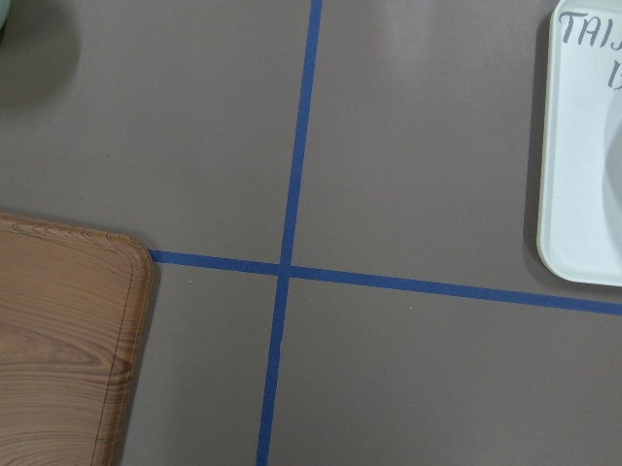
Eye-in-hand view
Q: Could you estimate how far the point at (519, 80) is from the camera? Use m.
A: Roughly 0.415 meters
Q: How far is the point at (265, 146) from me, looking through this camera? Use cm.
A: Roughly 40.1 centimeters
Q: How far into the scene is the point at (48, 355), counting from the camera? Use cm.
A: Roughly 36.1 centimeters
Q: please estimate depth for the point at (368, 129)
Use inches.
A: Roughly 16.0 inches
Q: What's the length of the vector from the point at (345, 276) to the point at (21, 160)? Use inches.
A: Roughly 11.7 inches
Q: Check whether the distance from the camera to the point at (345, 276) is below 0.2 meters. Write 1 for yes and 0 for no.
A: 0
